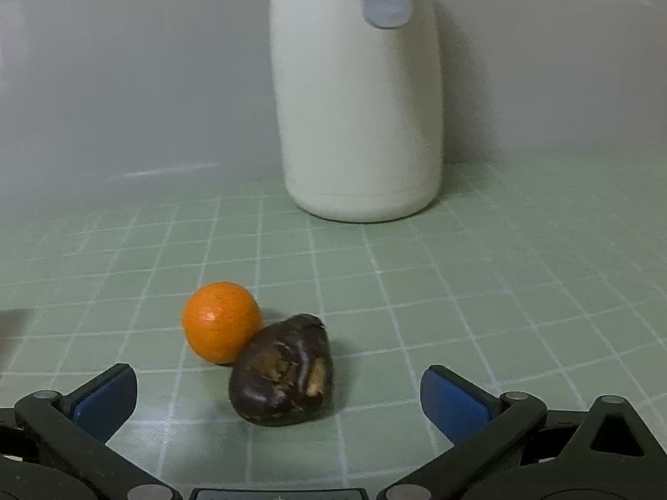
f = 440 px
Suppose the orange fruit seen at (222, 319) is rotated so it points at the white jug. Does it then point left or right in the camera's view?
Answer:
Right.
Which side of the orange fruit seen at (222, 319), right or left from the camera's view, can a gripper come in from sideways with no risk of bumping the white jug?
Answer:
Left.
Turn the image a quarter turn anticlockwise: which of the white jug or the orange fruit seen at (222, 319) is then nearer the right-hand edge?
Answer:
The orange fruit.
